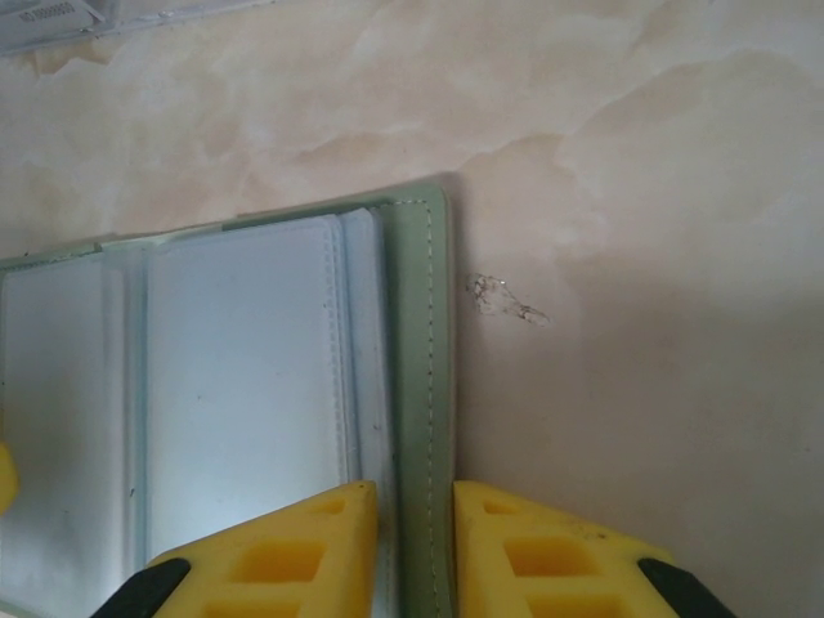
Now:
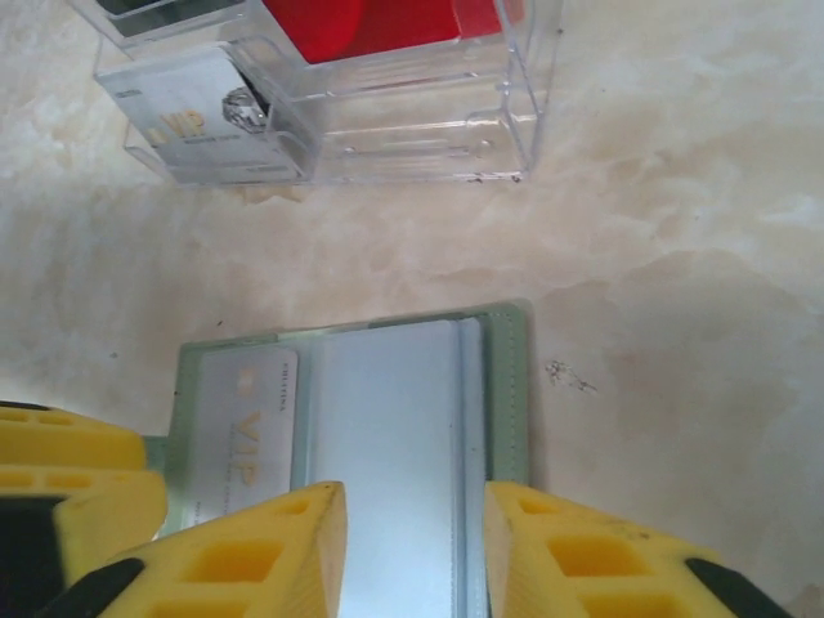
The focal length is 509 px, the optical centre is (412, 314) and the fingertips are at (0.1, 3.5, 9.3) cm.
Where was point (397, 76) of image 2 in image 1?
out of view
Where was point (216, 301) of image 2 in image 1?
[19, 225]
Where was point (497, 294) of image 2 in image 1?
[388, 173]
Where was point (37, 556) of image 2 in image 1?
out of view
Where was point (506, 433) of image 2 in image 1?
[421, 397]
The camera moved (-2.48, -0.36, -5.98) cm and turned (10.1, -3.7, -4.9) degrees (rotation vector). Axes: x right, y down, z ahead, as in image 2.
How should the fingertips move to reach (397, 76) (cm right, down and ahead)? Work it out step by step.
Match in image 1: out of view, so can't triangulate
Depth by eye ≈ 19.0 cm
Right of the camera = (x − centre x) × depth ÷ focal length = (397 − 412) × 19.0 ÷ 509 = -0.6 cm
Down from the camera = (y − centre y) × depth ÷ focal length = (76 − 314) × 19.0 ÷ 509 = -8.9 cm
Offset = (right, down, depth) − fingertips = (-0.6, -8.9, 19.0) − (0.1, 3.5, 9.3) = (-0.7, -12.4, 9.7) cm
Between the fingers? no
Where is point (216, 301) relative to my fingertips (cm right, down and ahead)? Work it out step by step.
Match in image 1: (19, 225)
Lens distortion: small
Without the rotation = (19, 225) rotated by (-10.1, 3.7, 4.9) degrees = (81, 288)
Disparity in x = 81 − 216 = -135 px
Pixels from centre = 81 − 412 = -331 px
Depth = (focal length × move right − pixels from centre × move ahead) ÷ disparity = (509 × (-2.48) − (-331) × (-5.98)) ÷ (-135) = (-1262.32 − 1979.38) ÷ (-135) = -3241.7 ÷ (-135) = 24.0 cm
Right of the camera = (x − centre x) × depth ÷ focal length = (216 − 412) × 24.0 ÷ 509 = -9.2 cm
Down from the camera = (y − centre y) × depth ÷ focal length = (301 − 314) × 24.0 ÷ 509 = -0.6 cm
Offset = (right, down, depth) − fingertips = (-9.2, -0.6, 24.0) − (0.1, 3.5, 9.3) = (-9.3, -4.1, 14.7) cm
Between the fingers? no
